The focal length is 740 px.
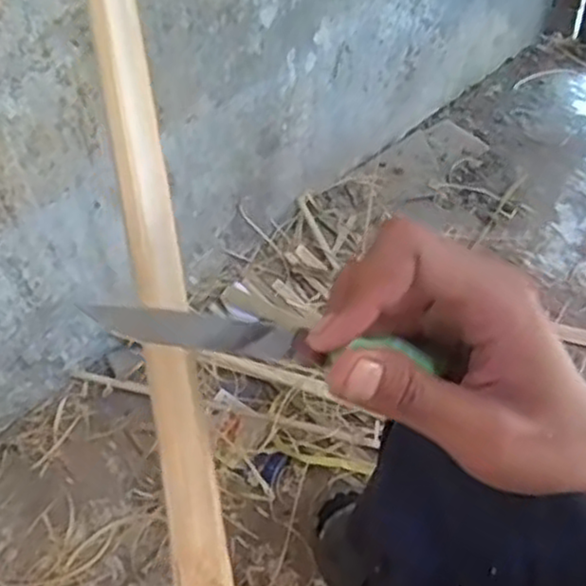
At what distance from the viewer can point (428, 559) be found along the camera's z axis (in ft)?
1.830

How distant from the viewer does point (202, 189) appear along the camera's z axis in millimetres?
1171

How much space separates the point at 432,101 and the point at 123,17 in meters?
1.418

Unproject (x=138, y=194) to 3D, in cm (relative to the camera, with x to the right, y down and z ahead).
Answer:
(-5.3, -3.5, 25.9)

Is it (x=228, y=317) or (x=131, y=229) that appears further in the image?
(x=228, y=317)

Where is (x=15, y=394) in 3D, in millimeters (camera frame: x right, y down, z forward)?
(-405, 145, 1128)

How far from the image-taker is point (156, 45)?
96.5 centimetres

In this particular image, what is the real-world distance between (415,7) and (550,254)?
0.520 meters

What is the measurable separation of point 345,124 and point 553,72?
66.2 cm

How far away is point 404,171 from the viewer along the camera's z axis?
146.7 centimetres

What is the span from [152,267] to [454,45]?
142.2 cm

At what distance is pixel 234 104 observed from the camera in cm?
111.8

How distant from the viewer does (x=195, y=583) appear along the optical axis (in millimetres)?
247

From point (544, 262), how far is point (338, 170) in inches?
16.84

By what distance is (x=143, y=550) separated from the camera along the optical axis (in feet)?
3.354

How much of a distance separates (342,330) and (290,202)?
1.132 metres

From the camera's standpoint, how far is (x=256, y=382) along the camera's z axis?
44.72 inches

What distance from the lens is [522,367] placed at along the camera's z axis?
265 millimetres

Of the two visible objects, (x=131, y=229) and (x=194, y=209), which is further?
(x=194, y=209)

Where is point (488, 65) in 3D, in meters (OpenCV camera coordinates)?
(0.459, -0.534, 1.688)
